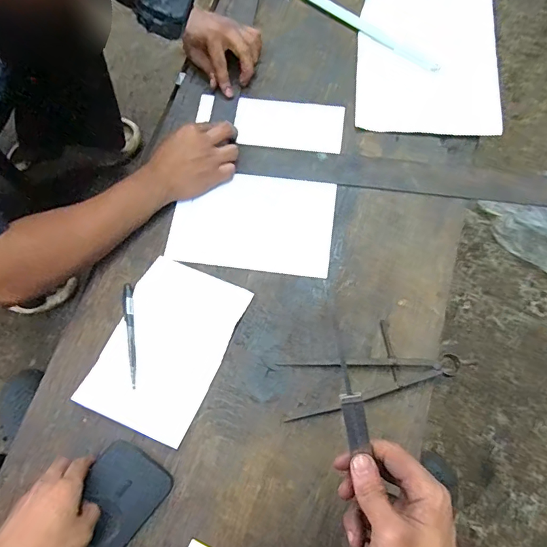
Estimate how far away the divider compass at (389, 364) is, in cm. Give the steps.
Edges: (283, 421), (475, 362)
Real span parallel to the image plane ≈ 24.0 cm
Span in pixels = √((475 - 283)² + (421 - 362)²) = 201 px
Focal length ≈ 450 px
Distance from the camera = focal length × real span / span in pixels = 450 × 24.0 / 201 = 53.7 cm
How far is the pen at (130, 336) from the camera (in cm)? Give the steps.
Edges: (127, 284), (132, 387)
Real span parallel to the image plane ≈ 12.8 cm
Span in pixels = √((132 - 127)² + (387 - 284)²) = 103 px
Distance from the camera = focal length × real span / span in pixels = 450 × 12.8 / 103 = 55.9 cm
